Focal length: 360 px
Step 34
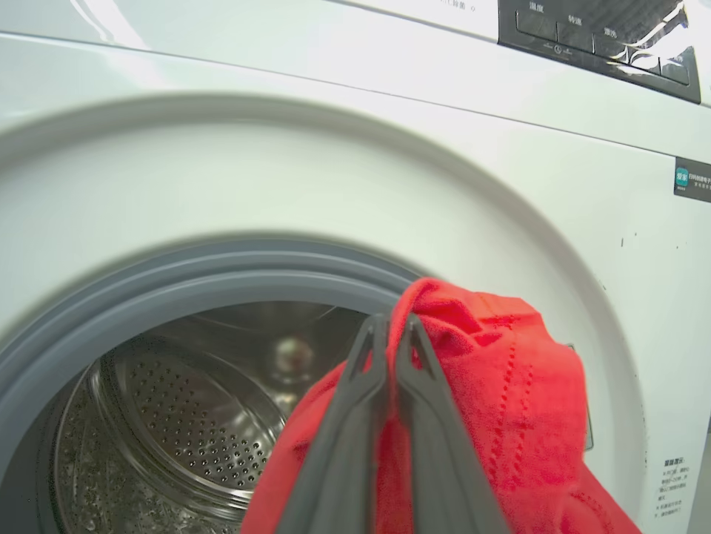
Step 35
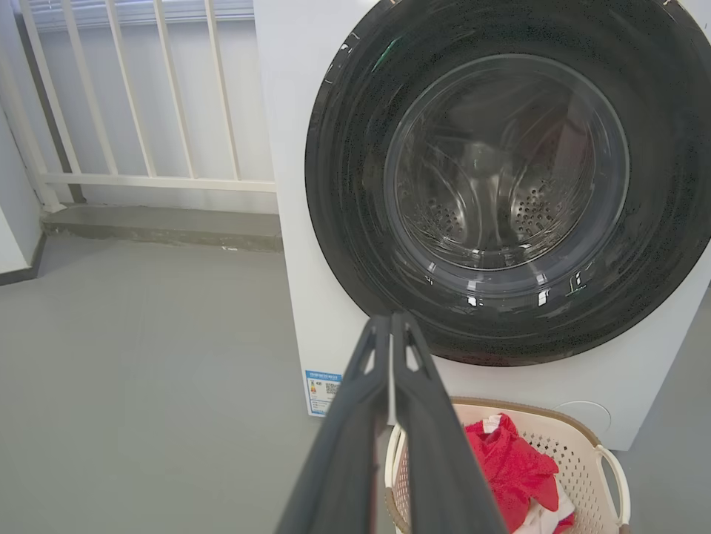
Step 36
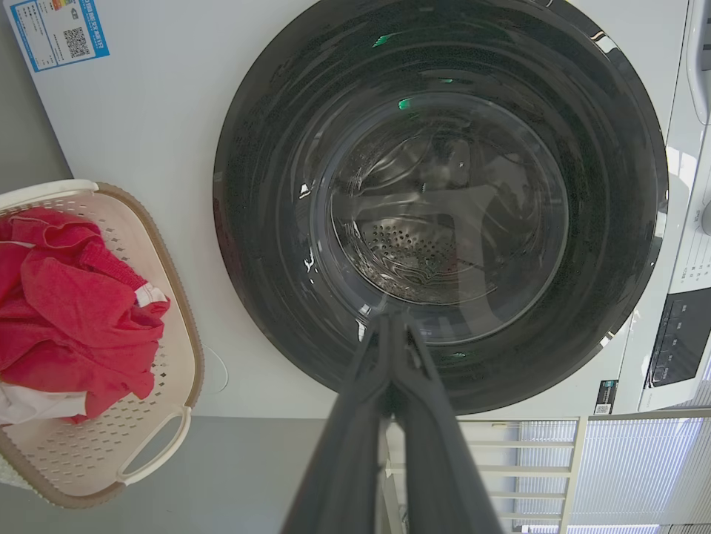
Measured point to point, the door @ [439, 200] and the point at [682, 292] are 284 mm apart.
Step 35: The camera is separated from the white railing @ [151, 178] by 1373 mm.
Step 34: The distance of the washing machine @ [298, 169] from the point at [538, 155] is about 121 mm.
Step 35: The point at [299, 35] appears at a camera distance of 380 mm.
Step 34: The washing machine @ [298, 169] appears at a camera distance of 170 mm.
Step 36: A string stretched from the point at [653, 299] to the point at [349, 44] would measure 401 mm.
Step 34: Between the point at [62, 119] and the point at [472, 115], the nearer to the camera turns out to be the point at [62, 119].
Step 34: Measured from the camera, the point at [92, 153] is 152 mm away.
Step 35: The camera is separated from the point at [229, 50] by 1101 mm.
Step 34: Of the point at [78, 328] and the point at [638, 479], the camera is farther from the point at [638, 479].
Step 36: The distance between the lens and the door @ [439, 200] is 399 mm.
